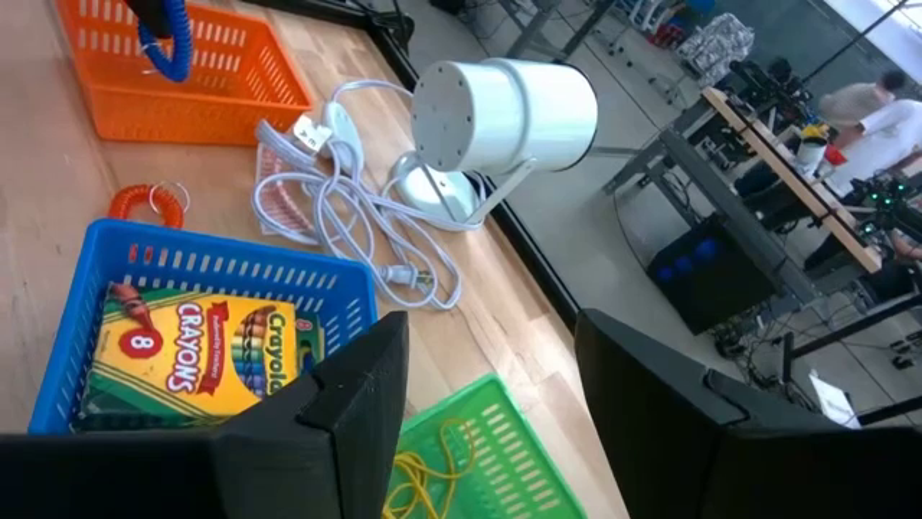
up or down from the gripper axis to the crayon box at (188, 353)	down
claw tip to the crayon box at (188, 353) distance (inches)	8
